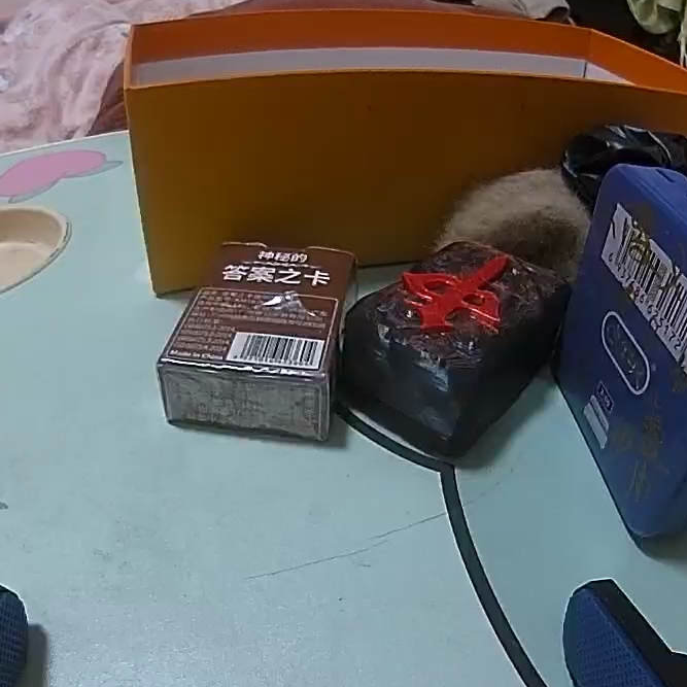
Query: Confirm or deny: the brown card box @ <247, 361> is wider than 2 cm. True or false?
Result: true
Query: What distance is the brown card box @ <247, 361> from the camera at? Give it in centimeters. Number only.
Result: 13.9
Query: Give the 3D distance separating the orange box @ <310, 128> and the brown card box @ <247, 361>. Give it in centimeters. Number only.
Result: 7.4
